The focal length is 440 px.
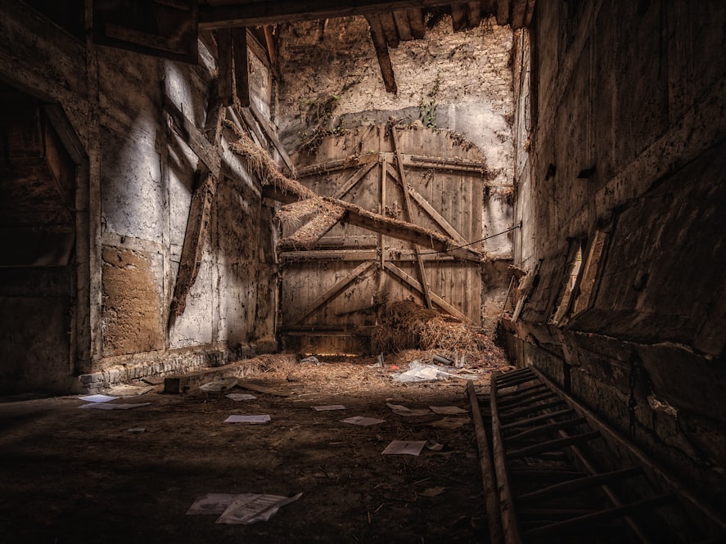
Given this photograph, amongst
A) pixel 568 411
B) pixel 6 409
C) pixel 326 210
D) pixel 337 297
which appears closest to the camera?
pixel 568 411

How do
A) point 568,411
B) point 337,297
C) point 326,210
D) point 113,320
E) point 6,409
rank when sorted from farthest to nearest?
point 337,297 → point 326,210 → point 113,320 → point 6,409 → point 568,411

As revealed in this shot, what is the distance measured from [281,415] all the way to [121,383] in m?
2.38

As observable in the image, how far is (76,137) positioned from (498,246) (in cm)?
787

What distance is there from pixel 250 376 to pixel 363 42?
338 inches

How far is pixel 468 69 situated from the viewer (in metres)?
10.3

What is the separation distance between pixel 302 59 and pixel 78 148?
7.62m

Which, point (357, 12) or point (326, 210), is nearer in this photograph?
point (357, 12)

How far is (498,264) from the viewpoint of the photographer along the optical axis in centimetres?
952

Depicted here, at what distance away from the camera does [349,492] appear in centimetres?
247

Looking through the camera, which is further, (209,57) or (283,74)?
(283,74)

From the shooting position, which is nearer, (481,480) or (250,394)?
(481,480)

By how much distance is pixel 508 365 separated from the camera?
25.0ft

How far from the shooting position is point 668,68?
2.20 meters

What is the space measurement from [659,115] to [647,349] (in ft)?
4.50

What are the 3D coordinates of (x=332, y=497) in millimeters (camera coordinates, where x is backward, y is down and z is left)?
(-2396, 1243, 168)

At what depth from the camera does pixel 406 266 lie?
979 cm

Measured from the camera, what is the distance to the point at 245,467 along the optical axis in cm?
284

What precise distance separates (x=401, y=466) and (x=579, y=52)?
145 inches

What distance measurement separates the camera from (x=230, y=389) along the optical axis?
18.4 feet

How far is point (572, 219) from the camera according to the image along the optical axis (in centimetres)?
399

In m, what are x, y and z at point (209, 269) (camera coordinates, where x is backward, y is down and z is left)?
(-7.52, -0.04, 2.66)

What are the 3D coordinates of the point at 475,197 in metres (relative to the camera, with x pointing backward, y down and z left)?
(-9.76, -1.66, -2.51)
